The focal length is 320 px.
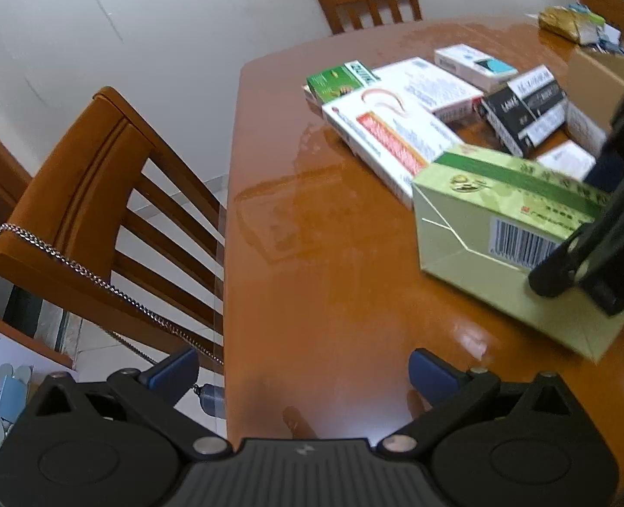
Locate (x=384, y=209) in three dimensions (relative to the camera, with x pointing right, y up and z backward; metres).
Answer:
(0.057, 0.035, -0.250)

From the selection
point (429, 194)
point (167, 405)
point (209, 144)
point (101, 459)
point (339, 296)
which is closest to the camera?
point (101, 459)

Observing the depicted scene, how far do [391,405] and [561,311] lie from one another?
0.354 feet

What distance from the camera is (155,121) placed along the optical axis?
3.588 ft

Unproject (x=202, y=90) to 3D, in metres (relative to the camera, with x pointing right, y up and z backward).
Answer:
(-0.398, 0.608, -1.040)

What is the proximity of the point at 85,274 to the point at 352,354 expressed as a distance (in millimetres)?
280

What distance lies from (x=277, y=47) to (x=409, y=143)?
3.171 feet

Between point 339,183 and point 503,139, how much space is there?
15.5cm

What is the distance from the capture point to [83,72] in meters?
0.84

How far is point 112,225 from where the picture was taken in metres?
0.37

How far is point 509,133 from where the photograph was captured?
0.743ft

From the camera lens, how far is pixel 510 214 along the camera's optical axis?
132 millimetres

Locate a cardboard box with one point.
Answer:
(598,78)

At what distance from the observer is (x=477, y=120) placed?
0.28 m

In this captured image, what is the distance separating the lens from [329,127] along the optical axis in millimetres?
340

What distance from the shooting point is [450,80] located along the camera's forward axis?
27.1 centimetres

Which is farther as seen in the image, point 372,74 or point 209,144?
point 209,144
